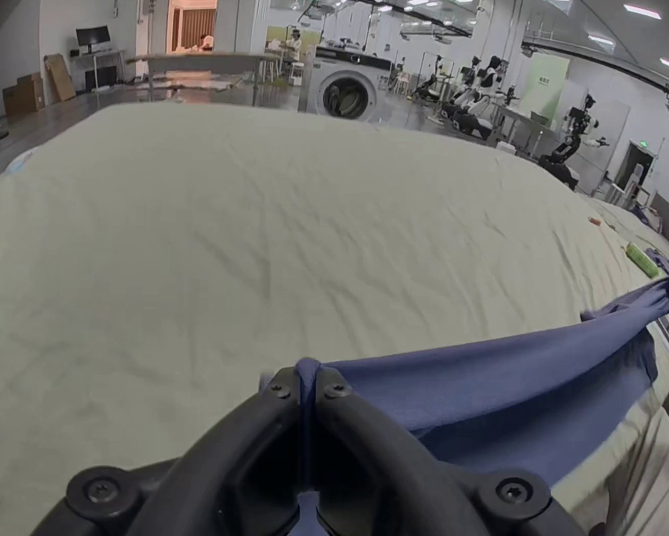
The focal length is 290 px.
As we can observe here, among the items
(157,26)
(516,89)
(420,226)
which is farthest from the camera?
(516,89)

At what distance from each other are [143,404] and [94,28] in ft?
20.492

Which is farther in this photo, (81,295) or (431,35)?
(431,35)

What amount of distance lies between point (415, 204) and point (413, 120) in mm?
4867

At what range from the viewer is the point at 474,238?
477 millimetres

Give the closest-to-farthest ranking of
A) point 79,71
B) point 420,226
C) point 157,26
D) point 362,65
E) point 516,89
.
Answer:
point 420,226 → point 362,65 → point 79,71 → point 157,26 → point 516,89

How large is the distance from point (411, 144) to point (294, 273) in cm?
72.2

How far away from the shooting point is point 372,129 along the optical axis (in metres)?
0.894

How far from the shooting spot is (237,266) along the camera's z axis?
0.307 meters

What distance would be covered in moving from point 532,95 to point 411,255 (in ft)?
20.201

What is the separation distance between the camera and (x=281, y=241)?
358 millimetres

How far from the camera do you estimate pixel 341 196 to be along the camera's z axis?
480 mm

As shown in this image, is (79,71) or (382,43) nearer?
(79,71)

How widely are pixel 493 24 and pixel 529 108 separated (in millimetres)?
2600

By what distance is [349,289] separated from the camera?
0.324m

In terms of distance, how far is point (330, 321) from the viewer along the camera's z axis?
0.285m

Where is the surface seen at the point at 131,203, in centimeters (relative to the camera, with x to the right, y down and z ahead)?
(-29.0, -8.9, 34.4)

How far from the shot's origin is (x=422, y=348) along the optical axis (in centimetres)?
28.6

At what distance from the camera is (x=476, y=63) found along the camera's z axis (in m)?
4.541

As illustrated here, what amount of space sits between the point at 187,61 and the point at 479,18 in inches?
288.82

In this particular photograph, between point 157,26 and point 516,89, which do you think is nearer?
point 157,26

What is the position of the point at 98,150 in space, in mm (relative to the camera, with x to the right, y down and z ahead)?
(-501, -245, 451)

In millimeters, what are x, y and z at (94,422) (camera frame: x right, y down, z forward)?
(-171, 119, 146)
